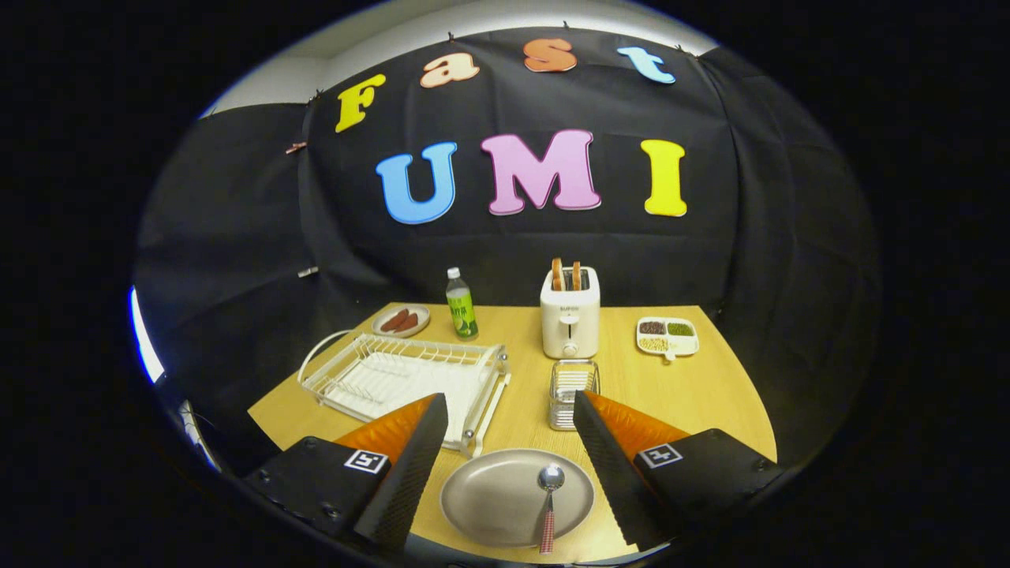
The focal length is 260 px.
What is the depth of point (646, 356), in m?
0.51
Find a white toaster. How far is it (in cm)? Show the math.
Position in the image: (570, 306)
Endpoints: (541, 312), (599, 312)
Size in pixels = 599 − 541 = 58 px
True size ≈ 11.4 cm
Depth = focal length × true size / size in pixels = 260 × 11.4 / 58 = 51.1 cm
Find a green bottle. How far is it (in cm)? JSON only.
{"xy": [458, 293], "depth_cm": 60.7}
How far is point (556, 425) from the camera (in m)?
0.36
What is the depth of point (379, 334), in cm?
70.5
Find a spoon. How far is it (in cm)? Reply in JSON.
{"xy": [552, 476], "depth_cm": 26.3}
